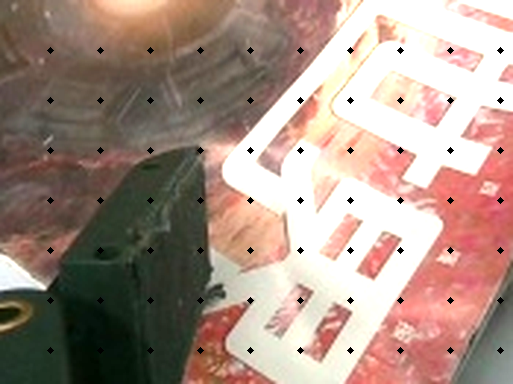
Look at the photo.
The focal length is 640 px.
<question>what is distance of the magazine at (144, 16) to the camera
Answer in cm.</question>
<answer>13</answer>
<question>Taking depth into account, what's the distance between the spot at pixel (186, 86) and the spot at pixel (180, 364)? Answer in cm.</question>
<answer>6</answer>
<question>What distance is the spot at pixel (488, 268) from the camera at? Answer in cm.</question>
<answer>9</answer>
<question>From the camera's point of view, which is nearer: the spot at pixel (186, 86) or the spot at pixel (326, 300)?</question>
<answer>spot at pixel (326, 300)</answer>
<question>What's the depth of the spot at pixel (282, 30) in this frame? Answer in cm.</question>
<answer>13</answer>
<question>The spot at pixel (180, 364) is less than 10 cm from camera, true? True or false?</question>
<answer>True.</answer>
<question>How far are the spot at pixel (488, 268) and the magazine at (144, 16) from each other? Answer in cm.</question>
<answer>9</answer>
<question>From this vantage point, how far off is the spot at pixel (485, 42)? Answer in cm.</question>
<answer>12</answer>
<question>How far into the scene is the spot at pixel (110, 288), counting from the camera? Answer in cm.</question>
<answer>7</answer>
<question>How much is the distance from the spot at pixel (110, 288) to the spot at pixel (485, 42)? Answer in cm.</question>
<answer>8</answer>
